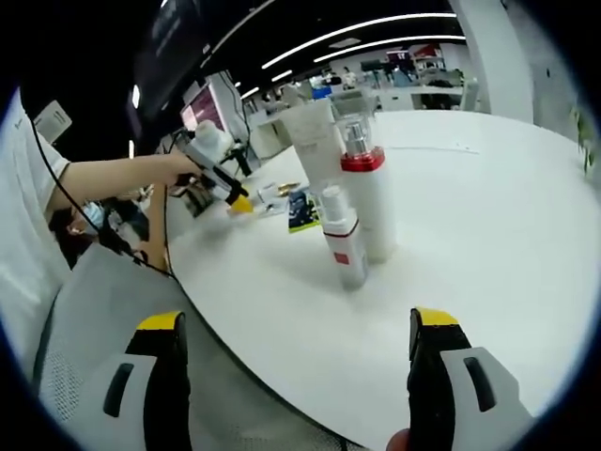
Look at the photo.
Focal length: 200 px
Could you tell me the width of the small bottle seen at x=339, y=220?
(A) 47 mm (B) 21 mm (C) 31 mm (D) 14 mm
C

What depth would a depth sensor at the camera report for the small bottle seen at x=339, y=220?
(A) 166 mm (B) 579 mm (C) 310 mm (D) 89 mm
A

